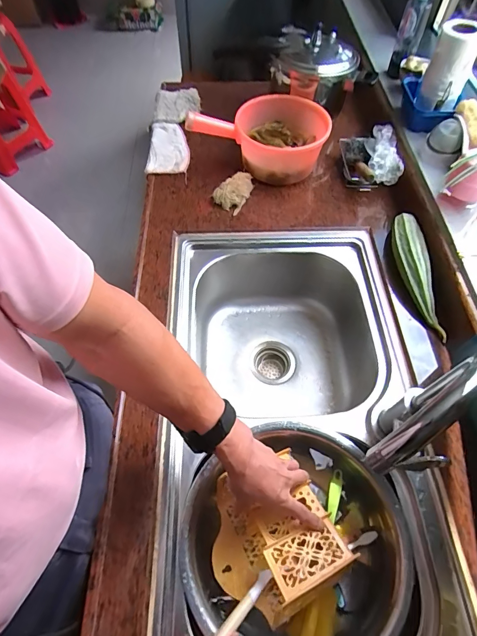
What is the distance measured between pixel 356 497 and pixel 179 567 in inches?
12.14

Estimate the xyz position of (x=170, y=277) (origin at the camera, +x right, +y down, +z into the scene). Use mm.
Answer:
(-138, -83, 743)

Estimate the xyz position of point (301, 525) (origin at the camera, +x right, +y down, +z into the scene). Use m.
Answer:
(0.088, 0.293, 0.516)

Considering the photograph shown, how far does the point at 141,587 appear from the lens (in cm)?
46.6

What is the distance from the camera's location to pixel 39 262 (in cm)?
28.0

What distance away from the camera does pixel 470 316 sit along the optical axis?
61.6cm

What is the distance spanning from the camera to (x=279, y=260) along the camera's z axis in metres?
0.841

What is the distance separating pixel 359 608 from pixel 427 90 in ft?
3.301

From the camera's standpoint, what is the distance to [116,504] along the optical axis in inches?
20.47

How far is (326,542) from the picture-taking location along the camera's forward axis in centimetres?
50.5

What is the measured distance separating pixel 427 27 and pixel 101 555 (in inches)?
56.63

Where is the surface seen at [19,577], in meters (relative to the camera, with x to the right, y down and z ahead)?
(-0.183, 0.217, 0.306)

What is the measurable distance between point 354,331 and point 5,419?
28.25 inches

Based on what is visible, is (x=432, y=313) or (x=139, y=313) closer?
(x=139, y=313)

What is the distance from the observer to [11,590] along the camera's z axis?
0.300 meters

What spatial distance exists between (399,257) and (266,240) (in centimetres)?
27.4

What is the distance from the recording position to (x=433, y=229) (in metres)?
0.729

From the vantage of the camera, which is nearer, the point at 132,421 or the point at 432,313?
the point at 132,421

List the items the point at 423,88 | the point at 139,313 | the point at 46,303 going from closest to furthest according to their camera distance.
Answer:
the point at 46,303 → the point at 139,313 → the point at 423,88

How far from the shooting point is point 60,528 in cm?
35.0

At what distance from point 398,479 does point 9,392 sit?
0.530 m

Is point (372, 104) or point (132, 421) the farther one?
point (372, 104)

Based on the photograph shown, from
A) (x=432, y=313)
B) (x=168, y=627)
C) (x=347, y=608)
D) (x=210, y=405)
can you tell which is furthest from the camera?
(x=432, y=313)
